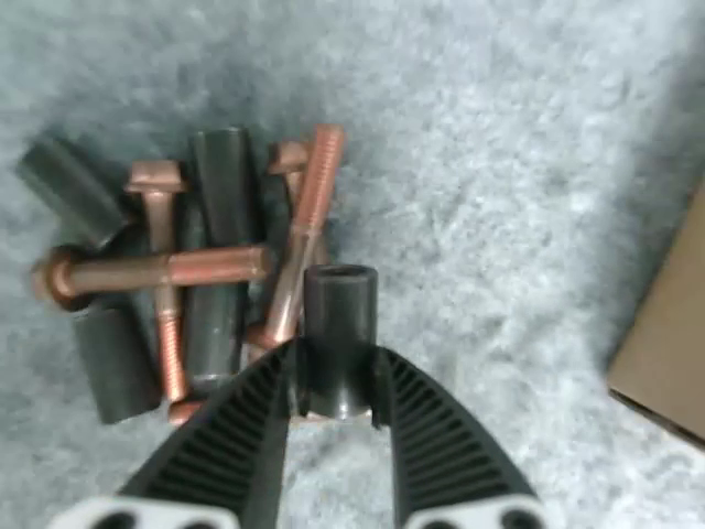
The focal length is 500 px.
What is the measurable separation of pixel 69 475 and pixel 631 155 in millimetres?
207

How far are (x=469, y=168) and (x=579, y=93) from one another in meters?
0.041

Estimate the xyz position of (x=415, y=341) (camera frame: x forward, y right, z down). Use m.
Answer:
(0.160, 0.016, 0.025)

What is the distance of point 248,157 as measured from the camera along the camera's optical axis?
0.144 m

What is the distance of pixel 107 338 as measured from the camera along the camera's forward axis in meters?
0.145

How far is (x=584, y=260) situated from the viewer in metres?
0.159

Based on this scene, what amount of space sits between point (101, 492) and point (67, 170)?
10.3cm

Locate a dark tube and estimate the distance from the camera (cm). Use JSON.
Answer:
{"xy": [338, 324], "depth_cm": 12.2}

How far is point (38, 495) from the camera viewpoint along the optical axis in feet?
0.529

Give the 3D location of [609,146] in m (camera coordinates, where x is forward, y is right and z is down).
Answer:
(0.157, 0.077, -0.038)

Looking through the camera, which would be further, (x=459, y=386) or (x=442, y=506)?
(x=459, y=386)

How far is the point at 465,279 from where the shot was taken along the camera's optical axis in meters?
0.159

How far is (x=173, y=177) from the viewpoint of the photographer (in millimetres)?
142

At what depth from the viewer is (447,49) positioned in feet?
0.504

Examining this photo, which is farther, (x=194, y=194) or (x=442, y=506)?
(x=194, y=194)

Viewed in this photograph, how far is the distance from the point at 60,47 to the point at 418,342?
0.143 metres

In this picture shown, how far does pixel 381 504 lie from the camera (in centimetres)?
16.3
